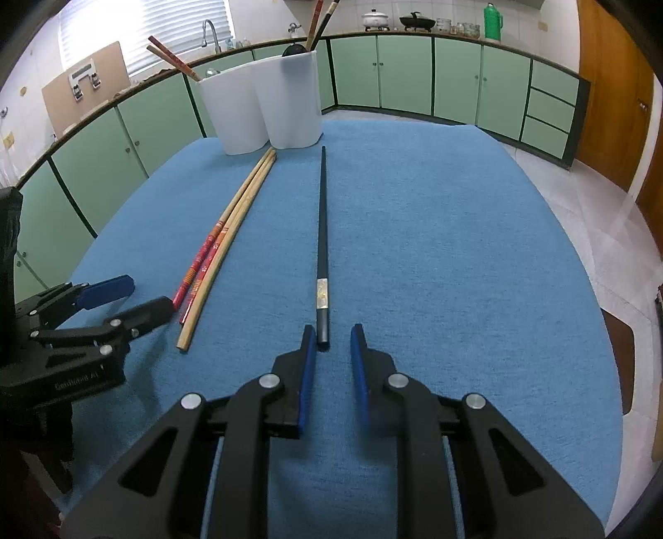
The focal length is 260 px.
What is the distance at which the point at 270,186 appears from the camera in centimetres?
23.4

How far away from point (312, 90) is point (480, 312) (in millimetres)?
275

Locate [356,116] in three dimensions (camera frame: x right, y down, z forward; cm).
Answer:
(20.2, -131.2, 186.0)

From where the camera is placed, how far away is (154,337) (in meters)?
0.138

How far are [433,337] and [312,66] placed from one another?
28.4 centimetres

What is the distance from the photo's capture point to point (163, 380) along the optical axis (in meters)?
0.118

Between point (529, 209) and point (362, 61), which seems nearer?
point (529, 209)

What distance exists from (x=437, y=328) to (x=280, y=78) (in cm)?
27.7

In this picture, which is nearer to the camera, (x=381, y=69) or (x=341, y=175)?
(x=341, y=175)

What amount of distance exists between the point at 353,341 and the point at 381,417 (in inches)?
1.94

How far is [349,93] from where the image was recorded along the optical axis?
6.201 feet

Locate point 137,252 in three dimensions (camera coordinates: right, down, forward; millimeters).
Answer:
(-198, -20, 202)

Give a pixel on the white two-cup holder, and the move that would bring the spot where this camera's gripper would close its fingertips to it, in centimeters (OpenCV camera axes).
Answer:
(265,108), offset (-8.1, -23.0, 12.1)

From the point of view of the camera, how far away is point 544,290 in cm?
12.7

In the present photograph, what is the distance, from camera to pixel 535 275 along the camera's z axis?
135 millimetres

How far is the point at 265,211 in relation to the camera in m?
0.207

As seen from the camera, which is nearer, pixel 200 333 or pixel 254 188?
pixel 200 333

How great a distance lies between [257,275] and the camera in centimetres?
16.2
